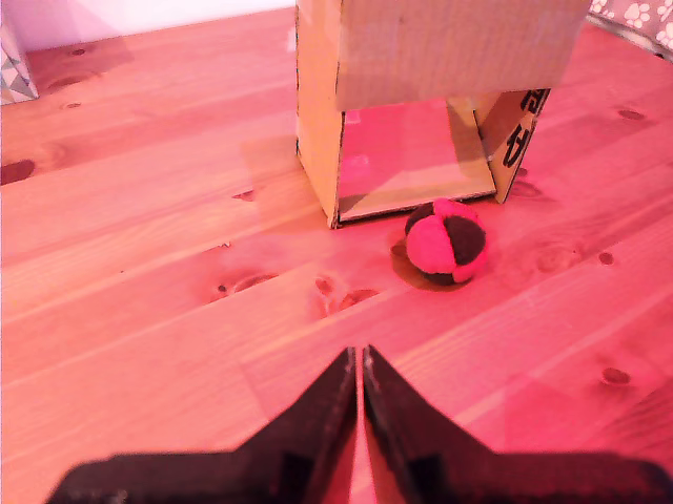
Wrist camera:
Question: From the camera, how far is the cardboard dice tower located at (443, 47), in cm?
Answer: 27.5 cm

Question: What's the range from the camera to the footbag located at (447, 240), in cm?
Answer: 31.1 cm

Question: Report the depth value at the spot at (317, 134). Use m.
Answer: 0.348 m

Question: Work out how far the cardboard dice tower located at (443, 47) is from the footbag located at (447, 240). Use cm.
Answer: 11.7 cm

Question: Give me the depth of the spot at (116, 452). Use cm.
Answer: 24.8 cm

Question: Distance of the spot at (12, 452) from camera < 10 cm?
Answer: No

